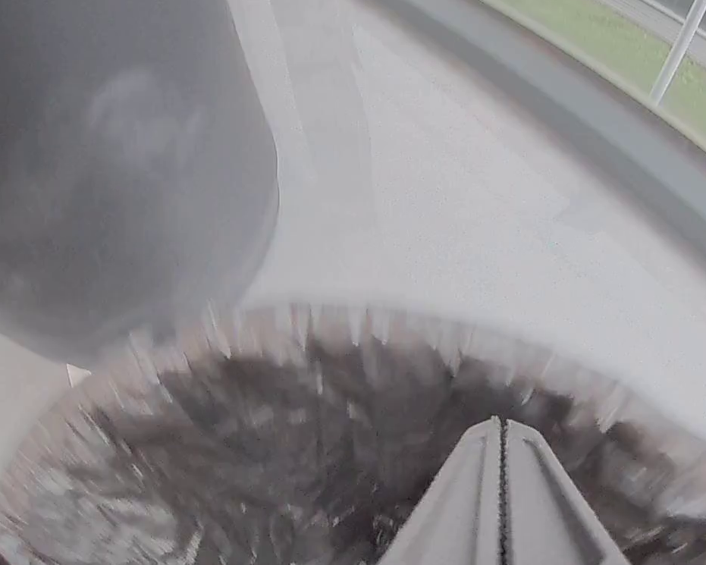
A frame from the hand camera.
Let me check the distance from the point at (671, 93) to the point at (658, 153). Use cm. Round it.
8 cm.
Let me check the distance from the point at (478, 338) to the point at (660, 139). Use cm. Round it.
30 cm.
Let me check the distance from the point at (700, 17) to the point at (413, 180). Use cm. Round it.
35 cm.
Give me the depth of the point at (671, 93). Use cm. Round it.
30 cm.
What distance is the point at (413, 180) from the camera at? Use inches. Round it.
16 in.
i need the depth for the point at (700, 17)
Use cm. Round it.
22 cm.
